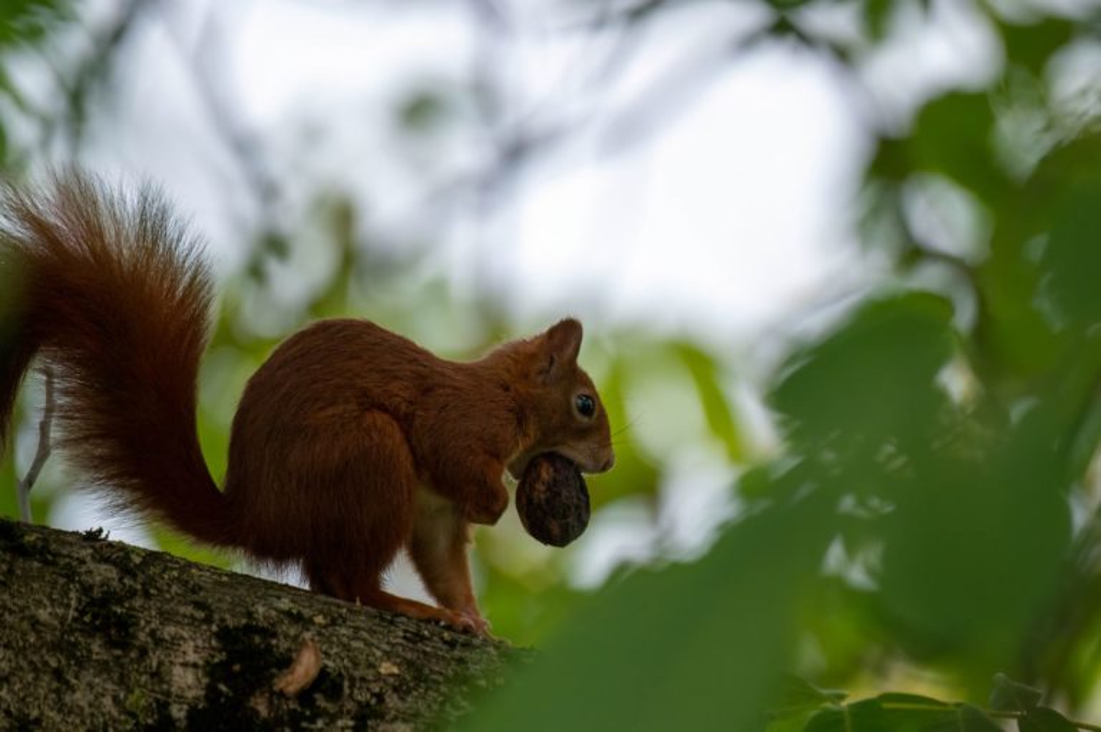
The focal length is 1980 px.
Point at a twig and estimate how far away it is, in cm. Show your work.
Location: (39, 451)
Endpoints: (23, 520), (52, 370)
Size in the image = √((52 − 23)² + (520 − 370)²) = 153 px
Real size ≈ 5.4 cm
Depth = focal length × real size / size in the image = 1980 × 5.4 / 153 = 69.9 cm
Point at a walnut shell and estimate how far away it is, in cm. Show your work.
Location: (552, 500)
Endpoints: (545, 453), (561, 546)
Size in the image = √((561 − 545)² + (546 − 453)²) = 94 px
Real size ≈ 4.1 cm
Depth = focal length × real size / size in the image = 1980 × 4.1 / 94 = 86.4 cm
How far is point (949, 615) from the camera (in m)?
0.322
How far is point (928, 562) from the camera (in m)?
0.323
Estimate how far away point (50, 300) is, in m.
0.681
